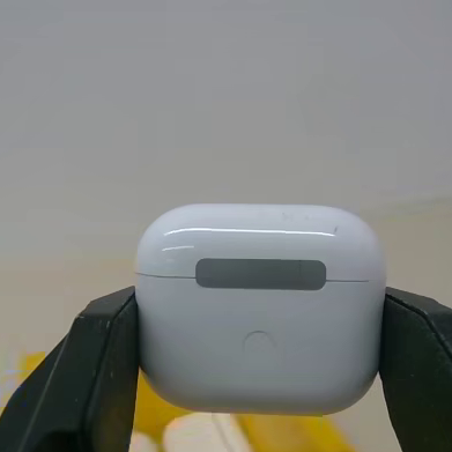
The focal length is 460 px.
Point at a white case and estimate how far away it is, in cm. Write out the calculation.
Location: (261, 295)
Endpoints: (139, 309), (382, 309)
Size in pixels = 382 - 139 = 243 px
Actual size ≈ 4.7 cm
Depth = focal length × actual size / size in pixels = 460 × 4.7 / 243 = 8.9 cm
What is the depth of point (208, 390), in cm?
9.0
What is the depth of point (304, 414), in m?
0.092
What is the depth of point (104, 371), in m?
0.068
